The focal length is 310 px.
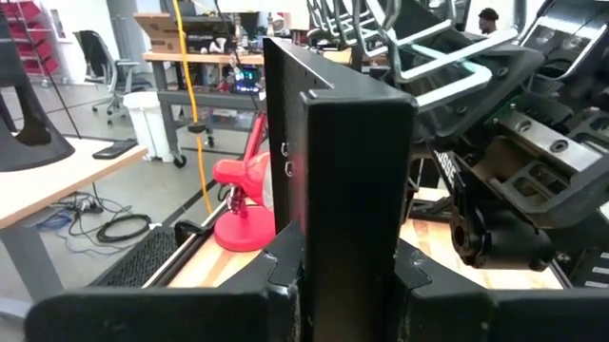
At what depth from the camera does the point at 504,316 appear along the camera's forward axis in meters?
0.036

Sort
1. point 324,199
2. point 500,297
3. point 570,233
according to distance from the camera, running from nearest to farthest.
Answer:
point 500,297
point 324,199
point 570,233

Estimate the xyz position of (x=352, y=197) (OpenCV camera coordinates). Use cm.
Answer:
(0.9, 0.5, 5.9)

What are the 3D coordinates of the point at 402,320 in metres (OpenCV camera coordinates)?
(0.020, 0.031, 0.063)

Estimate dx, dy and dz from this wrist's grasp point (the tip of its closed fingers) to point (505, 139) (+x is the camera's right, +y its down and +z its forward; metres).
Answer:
(0.108, -0.039, 0.073)

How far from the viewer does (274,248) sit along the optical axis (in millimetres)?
75

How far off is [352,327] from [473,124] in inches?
6.24

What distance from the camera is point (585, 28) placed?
0.197m

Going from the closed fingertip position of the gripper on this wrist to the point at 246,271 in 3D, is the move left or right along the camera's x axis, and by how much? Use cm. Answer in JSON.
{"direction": "left", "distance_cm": 2.3}

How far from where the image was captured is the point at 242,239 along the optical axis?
62.9cm

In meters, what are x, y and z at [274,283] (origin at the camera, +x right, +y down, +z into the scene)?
(-0.006, 0.021, 0.059)

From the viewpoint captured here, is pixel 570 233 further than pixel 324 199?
Yes

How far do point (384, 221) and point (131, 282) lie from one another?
0.707m

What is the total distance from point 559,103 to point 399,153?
174 mm

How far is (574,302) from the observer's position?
35mm

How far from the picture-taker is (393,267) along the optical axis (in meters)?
0.067

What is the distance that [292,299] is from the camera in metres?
0.050

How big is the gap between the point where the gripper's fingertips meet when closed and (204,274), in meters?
0.559

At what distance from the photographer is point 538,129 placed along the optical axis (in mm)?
166

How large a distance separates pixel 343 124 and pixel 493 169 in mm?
178

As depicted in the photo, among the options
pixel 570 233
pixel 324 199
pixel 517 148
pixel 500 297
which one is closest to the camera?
pixel 500 297

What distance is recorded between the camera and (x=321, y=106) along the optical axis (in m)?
0.052

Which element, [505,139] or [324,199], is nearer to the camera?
[324,199]

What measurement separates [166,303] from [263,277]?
0.093 ft

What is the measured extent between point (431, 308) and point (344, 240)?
0.76 inches

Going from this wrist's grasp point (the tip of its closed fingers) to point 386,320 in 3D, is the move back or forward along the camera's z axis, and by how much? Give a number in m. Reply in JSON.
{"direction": "back", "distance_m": 0.038}
